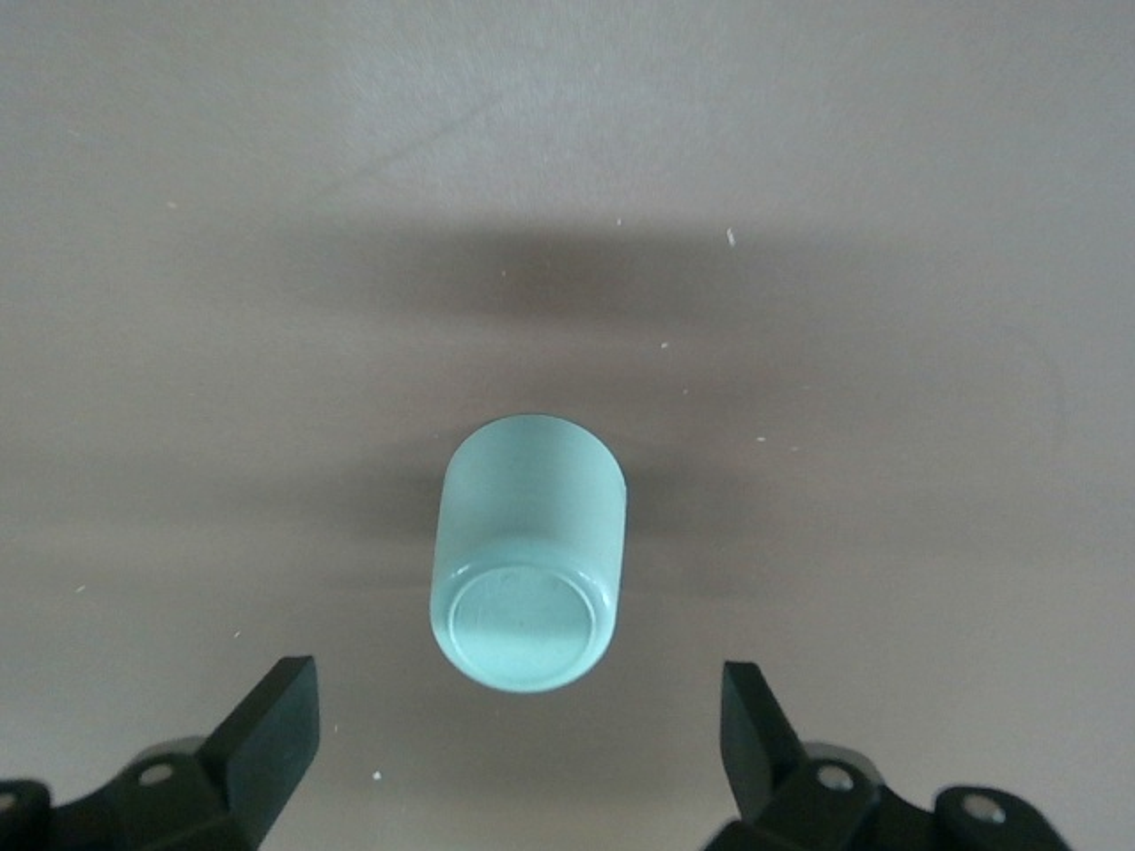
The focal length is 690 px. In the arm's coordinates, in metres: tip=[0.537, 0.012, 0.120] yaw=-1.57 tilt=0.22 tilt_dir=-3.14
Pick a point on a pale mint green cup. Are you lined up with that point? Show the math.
Pale mint green cup: pixel (534, 495)
Going straight down, the gripper lands at: (533, 595)
Offset right in the picture ≈ 0.000 m
Offset up in the picture ≈ 0.017 m
Picture right, in the arm's axes = (cos(yaw), sin(yaw)) = (cos(-1.57), sin(-1.57)) = (0.001, -1.000)
Picture up, in the arm's axes = (-sin(yaw), cos(yaw)) = (1.000, 0.001)
Move = offset right × picture right + offset up × picture up = 0.000 × (0.001, -1.000) + 0.017 × (1.000, 0.001) = (0.017, 0.000) m
Goal = tip + move = (0.537, 0.012) + (0.017, 0.000) = (0.554, 0.012) m
Distance to move = √(0.017² + 0.000²) = 0.017 m
Lined up (within 0.02 m)? 0.017 < 0.02, so yes
